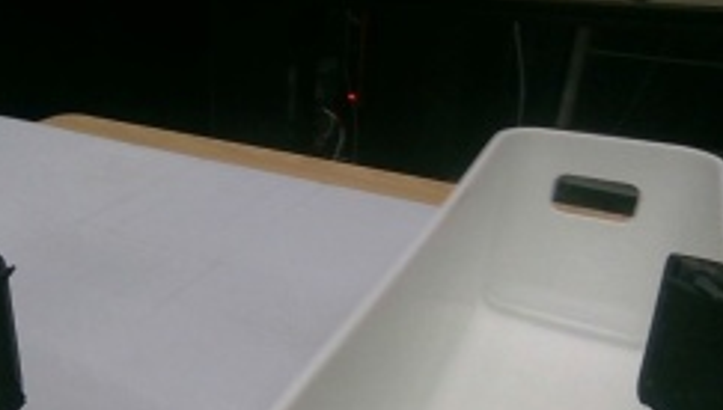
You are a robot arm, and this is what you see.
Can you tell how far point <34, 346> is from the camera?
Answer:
308 millimetres.
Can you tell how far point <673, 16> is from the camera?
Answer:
1069 millimetres.
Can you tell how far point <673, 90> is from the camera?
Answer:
1738 millimetres.
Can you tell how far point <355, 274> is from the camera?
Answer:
395 millimetres.
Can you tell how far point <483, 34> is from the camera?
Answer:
1786 millimetres.
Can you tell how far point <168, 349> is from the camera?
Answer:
313 millimetres.
